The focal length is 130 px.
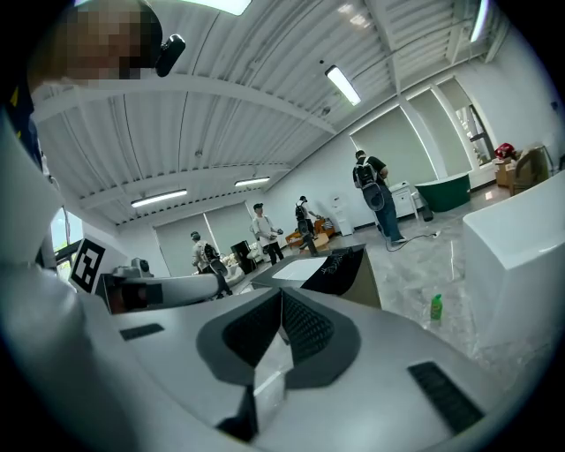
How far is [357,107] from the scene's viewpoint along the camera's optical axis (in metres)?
2.40

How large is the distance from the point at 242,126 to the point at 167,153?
1.38 meters

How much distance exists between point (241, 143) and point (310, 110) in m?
1.57

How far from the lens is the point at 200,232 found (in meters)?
4.21

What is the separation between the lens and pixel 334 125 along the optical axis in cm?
300.7

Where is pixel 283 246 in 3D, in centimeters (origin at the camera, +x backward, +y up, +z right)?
(-568.9, -105.2, 5.4)

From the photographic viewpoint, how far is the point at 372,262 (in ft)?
5.88

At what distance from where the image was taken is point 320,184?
408.5 centimetres

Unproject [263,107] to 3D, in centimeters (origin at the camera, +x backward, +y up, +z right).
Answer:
(-175.7, 188.2, -31.1)

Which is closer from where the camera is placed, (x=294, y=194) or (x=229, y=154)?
(x=229, y=154)

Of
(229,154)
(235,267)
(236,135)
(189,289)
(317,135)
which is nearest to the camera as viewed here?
(189,289)

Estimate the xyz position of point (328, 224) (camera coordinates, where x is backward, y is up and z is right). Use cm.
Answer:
(-406.9, -6.8, 146.3)

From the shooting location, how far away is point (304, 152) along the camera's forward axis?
12.751 ft

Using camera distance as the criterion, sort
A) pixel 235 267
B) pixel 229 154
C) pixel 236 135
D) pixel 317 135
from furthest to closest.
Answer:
1. pixel 235 267
2. pixel 317 135
3. pixel 229 154
4. pixel 236 135

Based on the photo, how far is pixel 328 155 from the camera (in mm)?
3612

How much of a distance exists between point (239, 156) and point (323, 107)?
2.16 m

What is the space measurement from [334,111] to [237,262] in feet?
17.74

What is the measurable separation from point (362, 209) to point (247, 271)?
4111mm

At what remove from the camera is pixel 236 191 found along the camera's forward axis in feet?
16.36

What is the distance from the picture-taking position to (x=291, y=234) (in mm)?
5022

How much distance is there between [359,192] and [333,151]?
1.41 meters

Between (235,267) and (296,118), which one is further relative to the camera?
(235,267)

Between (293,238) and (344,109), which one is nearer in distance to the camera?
(344,109)
